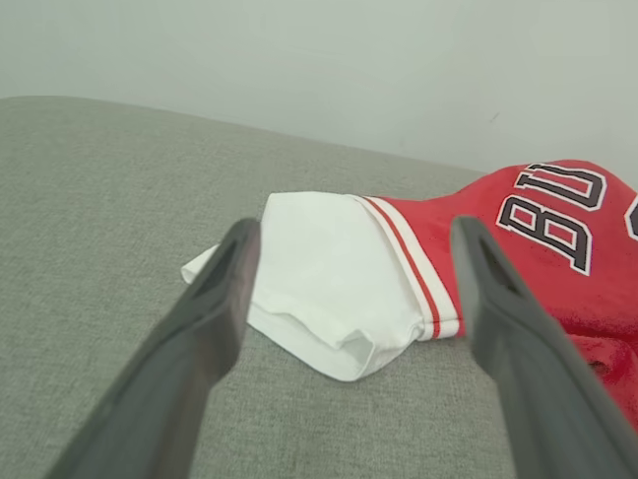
The distance from the camera to the surface at [41, 114] is 0.419 m.
The vector from the surface at [71, 11] to the surface at [372, 25] has a length of 0.387 m.
The distance between the camera and the surface at [263, 449] comes out to 0.208 m.
The distance between the lens and the surface at [351, 134] is 0.683 m.
The photo places the surface at [71, 11] at a depth of 0.601 m.
Seen from the camera, the surface at [265, 56] lies at a depth of 0.624 m.
The z-distance from the camera to the surface at [479, 97] is 0.646 m.
The photo places the surface at [372, 25] at a depth of 0.595 m.
